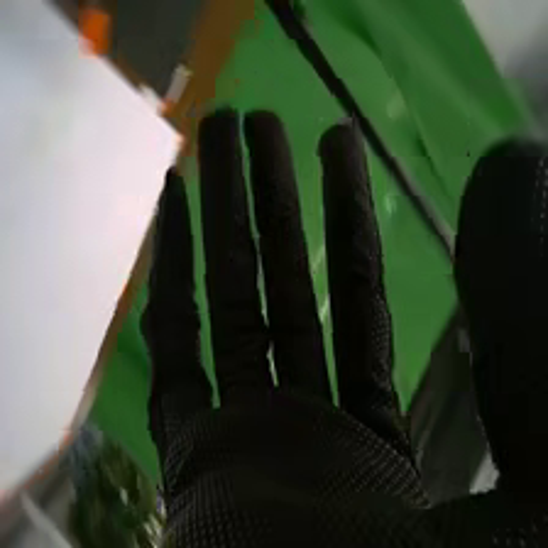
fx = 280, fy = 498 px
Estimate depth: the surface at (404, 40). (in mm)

1315 mm.

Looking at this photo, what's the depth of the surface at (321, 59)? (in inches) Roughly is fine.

17 in.

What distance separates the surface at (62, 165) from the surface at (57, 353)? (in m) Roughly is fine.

0.15 m.

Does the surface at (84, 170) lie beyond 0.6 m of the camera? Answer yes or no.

No.

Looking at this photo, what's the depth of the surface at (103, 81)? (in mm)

208 mm.

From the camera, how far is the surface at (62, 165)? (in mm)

198 mm.

